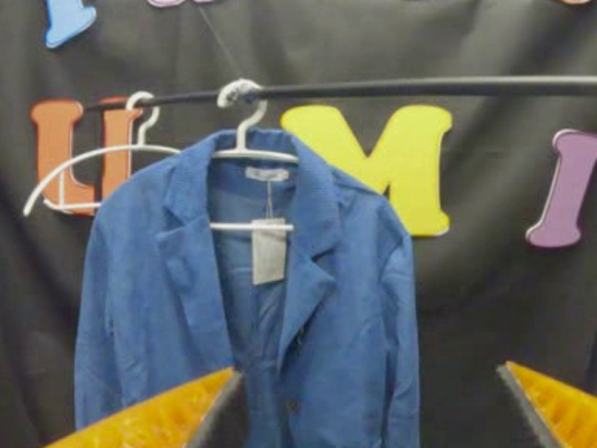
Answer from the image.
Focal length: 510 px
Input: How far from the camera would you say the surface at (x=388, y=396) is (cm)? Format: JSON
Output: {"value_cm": 62.3}
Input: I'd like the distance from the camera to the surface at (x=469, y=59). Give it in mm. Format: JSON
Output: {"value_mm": 961}
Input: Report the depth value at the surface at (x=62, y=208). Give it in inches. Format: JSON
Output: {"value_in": 42.4}
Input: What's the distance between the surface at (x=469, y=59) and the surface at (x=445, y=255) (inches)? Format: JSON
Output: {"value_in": 18.9}
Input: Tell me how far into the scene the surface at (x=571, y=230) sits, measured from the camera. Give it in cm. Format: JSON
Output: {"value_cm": 95.0}
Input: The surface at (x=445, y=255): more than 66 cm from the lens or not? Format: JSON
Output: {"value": true}
